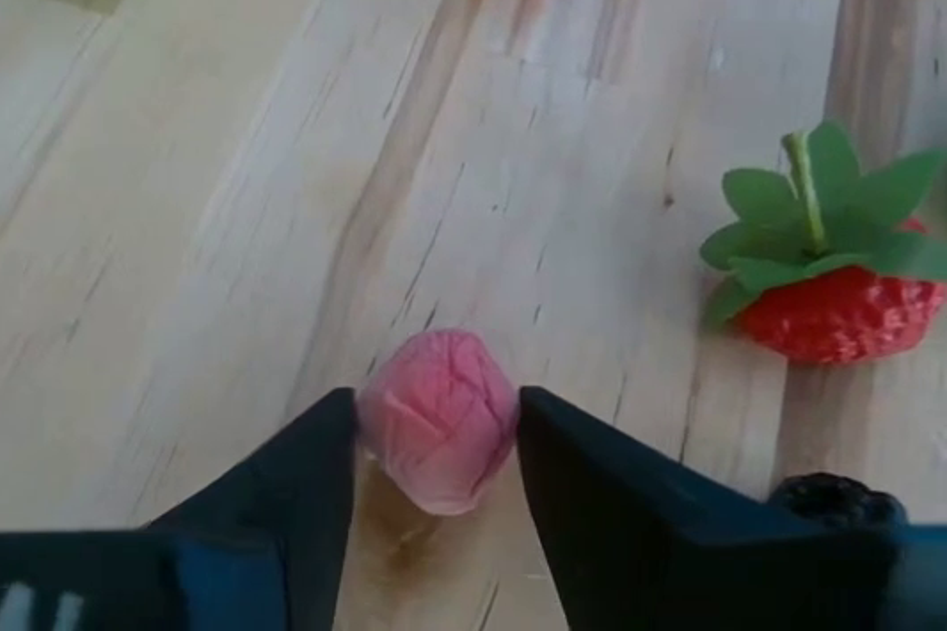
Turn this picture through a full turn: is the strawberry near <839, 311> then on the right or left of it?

right

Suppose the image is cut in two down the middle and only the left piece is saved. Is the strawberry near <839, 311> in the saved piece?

no

